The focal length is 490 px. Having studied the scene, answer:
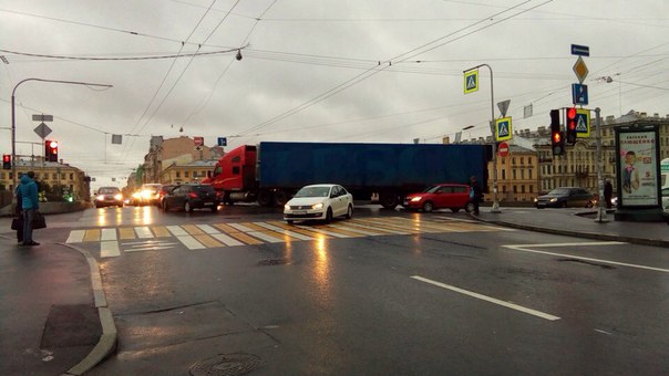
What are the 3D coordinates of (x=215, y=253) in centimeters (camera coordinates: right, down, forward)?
(-263, 146, 1091)

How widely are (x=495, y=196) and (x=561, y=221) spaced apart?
551 cm

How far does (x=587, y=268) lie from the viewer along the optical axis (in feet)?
29.3

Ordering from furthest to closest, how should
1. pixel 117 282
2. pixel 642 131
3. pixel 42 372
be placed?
pixel 642 131 → pixel 117 282 → pixel 42 372

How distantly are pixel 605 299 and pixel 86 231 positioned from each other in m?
15.6

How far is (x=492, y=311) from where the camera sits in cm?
593

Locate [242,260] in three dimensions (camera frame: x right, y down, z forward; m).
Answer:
(-1.86, 1.46, 9.94)

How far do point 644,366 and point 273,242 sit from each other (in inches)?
374

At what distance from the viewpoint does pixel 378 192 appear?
29.0m

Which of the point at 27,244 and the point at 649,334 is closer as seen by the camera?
the point at 649,334

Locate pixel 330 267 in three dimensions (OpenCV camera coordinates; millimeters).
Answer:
(-71, 1445, 9008)

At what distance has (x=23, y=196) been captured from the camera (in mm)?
12086

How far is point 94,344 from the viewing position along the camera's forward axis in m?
4.82

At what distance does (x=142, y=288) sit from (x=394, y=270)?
13.6 ft

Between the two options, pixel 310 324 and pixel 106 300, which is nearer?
pixel 310 324

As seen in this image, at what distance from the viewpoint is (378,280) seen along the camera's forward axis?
7793 millimetres

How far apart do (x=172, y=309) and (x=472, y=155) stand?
25.6m

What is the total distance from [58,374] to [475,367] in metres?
3.47

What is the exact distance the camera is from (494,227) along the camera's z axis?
1747 cm

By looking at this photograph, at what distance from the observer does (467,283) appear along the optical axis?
24.7ft

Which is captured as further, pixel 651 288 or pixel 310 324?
pixel 651 288

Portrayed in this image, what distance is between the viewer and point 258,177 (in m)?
28.6

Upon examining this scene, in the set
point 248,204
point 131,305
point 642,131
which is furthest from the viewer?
point 248,204
